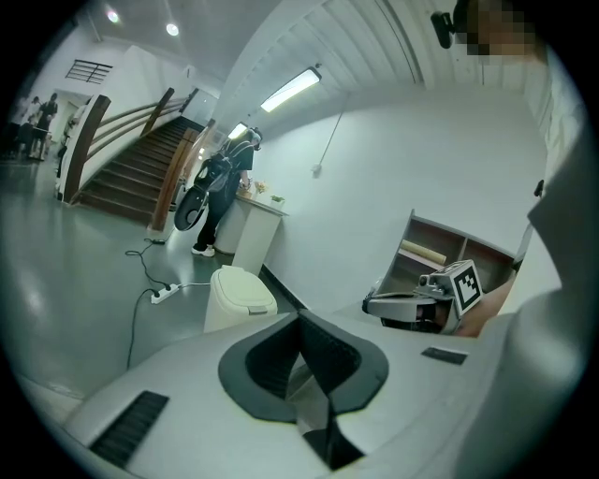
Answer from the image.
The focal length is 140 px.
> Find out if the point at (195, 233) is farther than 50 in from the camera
yes
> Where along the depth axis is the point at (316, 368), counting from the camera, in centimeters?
I'd say 7.5 cm.
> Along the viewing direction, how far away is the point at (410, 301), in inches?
The camera is 6.5 in from the point at (410, 301).
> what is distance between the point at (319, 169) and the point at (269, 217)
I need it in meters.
Straight line: 0.773 m.
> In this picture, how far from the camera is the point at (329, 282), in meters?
1.114 m from the camera.
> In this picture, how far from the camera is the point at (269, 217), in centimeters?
126.9 cm.
